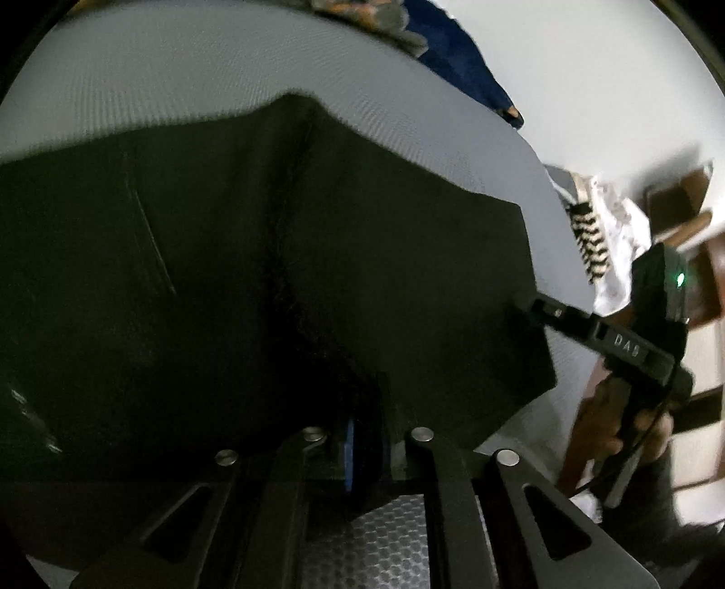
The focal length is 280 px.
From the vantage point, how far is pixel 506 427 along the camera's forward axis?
0.19m

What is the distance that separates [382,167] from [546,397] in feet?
0.92

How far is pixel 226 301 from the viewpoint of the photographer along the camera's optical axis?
0.11 metres

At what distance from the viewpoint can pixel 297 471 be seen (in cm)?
6.3

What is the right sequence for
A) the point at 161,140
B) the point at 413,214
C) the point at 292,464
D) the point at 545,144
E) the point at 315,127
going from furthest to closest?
the point at 545,144
the point at 413,214
the point at 315,127
the point at 161,140
the point at 292,464

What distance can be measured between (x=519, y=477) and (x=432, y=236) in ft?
0.54

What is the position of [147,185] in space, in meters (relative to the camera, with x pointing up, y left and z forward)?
(0.059, 0.104, 0.095)

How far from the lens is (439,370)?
165 millimetres

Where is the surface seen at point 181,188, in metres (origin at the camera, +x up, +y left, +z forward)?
(0.057, 0.087, 0.105)

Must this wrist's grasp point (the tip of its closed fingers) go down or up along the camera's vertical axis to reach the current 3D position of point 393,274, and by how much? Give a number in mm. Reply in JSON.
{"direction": "up", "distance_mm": 54}

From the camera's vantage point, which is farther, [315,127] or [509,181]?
[509,181]

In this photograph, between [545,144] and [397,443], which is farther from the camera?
[545,144]

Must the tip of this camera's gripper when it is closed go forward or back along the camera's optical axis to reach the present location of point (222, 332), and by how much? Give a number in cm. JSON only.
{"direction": "back", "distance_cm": 2.6}

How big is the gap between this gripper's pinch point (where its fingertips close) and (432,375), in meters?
0.05

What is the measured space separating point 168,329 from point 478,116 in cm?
55.0

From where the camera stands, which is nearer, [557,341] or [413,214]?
[413,214]

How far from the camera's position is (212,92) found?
0.13m

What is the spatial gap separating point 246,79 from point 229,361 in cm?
20.8

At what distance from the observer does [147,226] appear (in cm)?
9.4

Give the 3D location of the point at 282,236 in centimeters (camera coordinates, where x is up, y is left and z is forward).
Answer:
(3.4, 3.9, 13.0)

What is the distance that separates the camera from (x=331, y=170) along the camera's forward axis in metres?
0.15

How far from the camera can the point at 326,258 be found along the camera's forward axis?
5.51 inches

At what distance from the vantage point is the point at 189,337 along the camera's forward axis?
97 millimetres

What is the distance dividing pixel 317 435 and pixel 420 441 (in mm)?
32

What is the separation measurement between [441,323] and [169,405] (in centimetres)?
15.7

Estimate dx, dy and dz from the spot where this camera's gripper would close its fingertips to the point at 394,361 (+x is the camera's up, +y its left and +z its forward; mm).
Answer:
(5, -18, 18)

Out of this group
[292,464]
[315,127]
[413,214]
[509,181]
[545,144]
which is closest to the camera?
[292,464]
